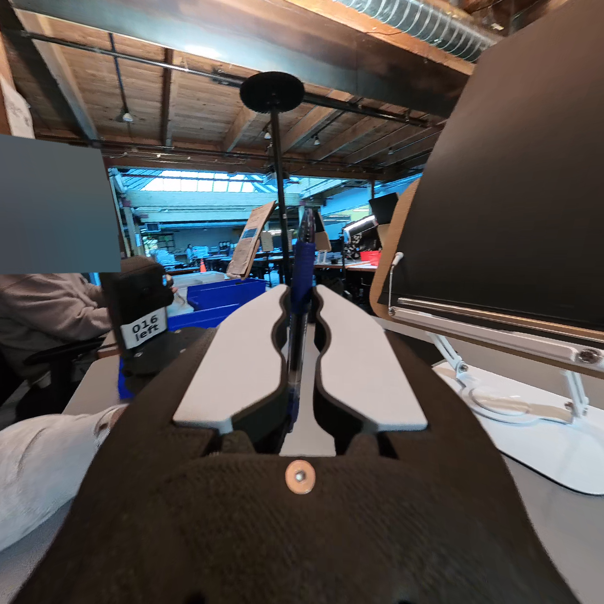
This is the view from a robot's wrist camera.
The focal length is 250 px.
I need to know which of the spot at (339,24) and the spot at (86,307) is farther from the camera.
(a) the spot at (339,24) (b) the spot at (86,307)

a

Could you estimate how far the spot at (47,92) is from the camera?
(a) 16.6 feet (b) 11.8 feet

b

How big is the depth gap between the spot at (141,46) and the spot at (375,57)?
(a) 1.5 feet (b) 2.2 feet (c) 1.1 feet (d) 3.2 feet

a

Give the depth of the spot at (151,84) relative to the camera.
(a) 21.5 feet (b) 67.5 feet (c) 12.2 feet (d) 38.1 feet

c

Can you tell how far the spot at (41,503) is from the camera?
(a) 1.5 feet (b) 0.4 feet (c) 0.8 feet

c

